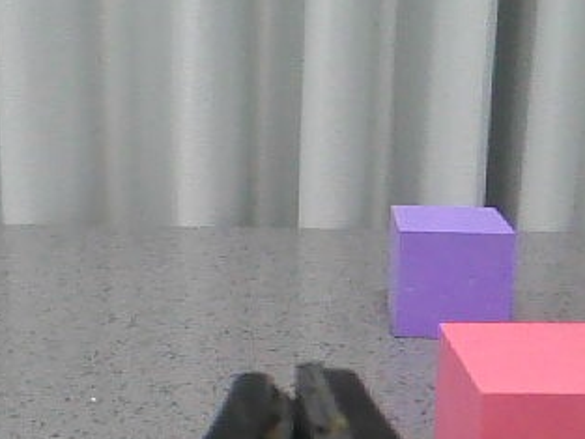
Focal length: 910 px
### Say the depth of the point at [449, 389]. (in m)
0.326

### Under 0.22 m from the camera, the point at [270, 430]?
Yes.

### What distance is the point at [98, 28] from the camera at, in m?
0.723

